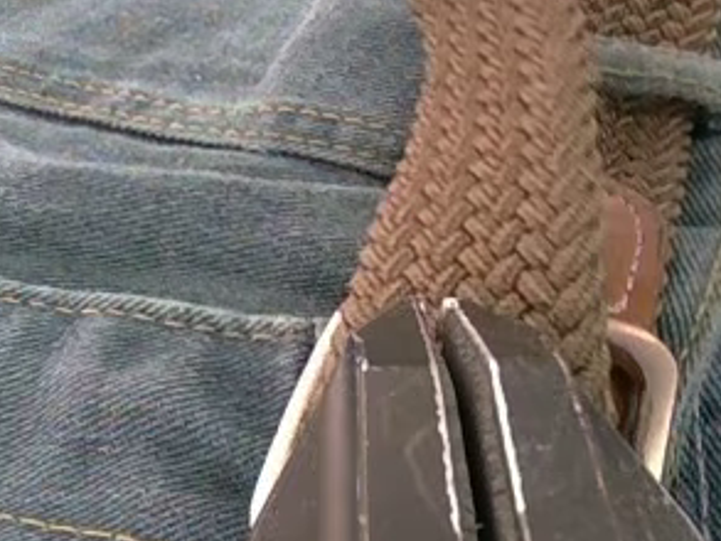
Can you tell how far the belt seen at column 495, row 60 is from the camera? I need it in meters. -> 0.123 meters or so.
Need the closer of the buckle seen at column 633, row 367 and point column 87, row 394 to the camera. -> The buckle seen at column 633, row 367 is in front.
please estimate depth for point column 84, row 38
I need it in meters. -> Approximately 0.211 meters.
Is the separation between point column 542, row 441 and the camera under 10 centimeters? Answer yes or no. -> Yes
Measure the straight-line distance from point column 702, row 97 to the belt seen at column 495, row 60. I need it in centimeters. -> Estimated: 4.7 centimeters.
